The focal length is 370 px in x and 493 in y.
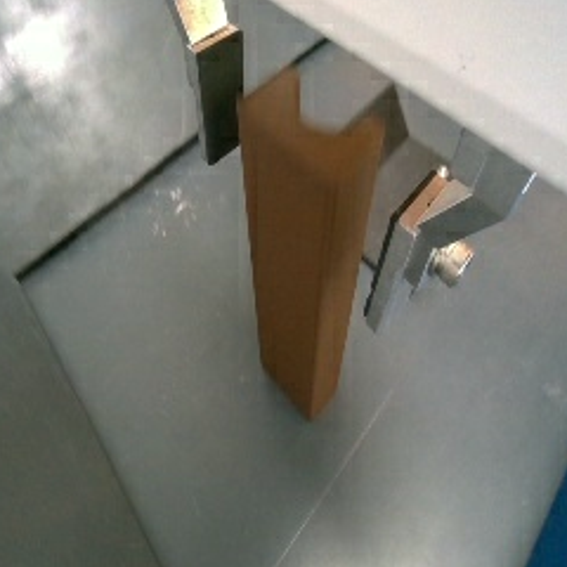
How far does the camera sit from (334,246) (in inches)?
5.39

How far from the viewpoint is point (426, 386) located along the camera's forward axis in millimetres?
248

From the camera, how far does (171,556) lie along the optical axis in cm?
20.2

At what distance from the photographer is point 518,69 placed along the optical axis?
0.203 ft

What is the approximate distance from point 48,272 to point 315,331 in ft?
0.793

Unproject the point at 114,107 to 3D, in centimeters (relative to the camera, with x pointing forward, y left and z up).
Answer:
(31.9, 14.9, 11.6)

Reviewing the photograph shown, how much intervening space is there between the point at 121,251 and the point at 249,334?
0.411 feet

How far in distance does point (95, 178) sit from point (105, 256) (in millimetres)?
54

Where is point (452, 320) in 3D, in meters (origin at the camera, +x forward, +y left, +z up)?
(0.272, -0.122, -0.020)

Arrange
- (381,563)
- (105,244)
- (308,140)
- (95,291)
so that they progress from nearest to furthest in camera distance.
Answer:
(308,140)
(381,563)
(95,291)
(105,244)

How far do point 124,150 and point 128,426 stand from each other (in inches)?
7.32

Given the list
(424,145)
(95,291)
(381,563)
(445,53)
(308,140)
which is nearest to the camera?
(445,53)

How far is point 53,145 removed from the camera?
0.971 ft

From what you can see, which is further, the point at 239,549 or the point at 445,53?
the point at 239,549

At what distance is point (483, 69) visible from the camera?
0.065 metres

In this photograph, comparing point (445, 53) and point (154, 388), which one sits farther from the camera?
point (154, 388)

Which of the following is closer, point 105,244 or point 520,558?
point 520,558

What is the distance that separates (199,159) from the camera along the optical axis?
355 mm

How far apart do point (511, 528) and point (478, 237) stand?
0.548 ft

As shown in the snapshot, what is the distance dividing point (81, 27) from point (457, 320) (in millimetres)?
352

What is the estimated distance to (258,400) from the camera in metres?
0.244

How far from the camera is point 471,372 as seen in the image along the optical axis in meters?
0.253

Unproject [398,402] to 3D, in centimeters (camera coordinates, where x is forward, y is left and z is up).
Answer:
(24.3, -7.5, -5.9)
